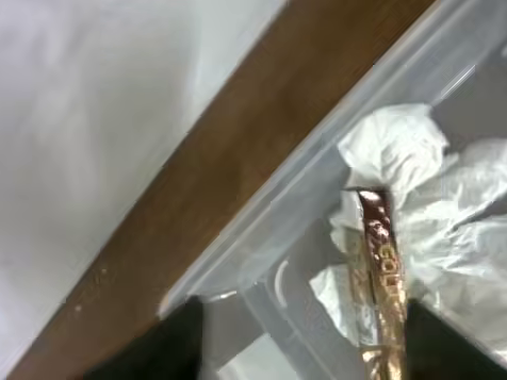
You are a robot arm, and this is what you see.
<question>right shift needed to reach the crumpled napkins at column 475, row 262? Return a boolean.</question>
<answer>true</answer>
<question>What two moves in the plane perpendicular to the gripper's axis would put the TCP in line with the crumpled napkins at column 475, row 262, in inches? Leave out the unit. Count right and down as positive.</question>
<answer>(4.3, 2.5)</answer>
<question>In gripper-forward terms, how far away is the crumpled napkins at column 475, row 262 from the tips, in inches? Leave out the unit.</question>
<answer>4.3</answer>
